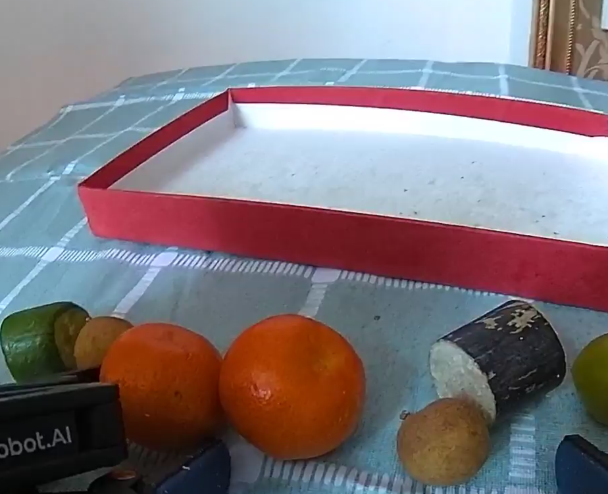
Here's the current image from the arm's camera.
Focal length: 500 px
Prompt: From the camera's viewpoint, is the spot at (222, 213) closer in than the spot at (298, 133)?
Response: yes

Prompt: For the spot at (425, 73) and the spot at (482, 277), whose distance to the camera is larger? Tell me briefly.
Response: The spot at (425, 73) lies farther out.

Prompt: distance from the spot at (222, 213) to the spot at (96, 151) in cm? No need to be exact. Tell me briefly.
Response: Somewhere around 26 cm.

